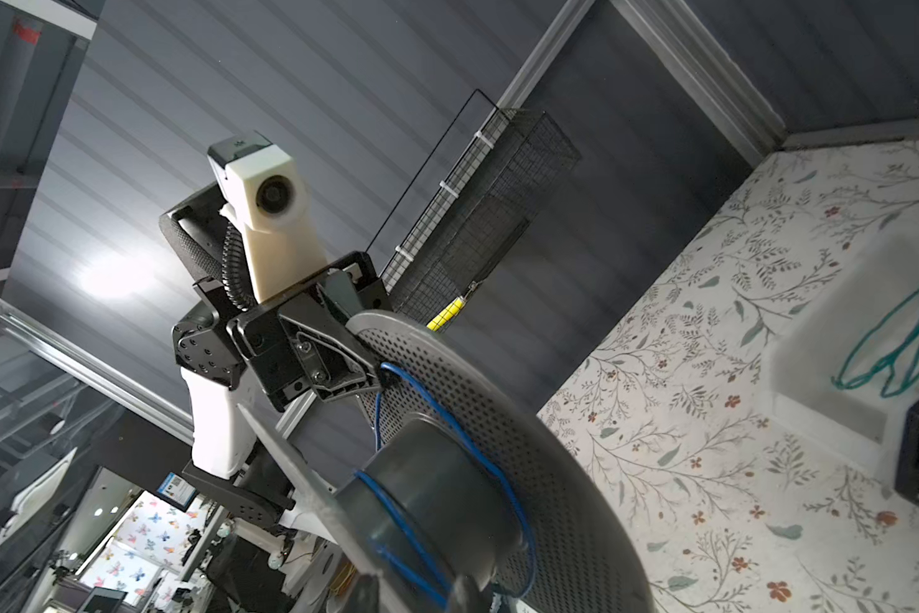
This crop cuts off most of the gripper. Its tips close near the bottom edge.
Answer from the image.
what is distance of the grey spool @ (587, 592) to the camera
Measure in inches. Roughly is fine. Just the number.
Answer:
7
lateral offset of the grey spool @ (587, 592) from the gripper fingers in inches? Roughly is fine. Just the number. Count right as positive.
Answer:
3
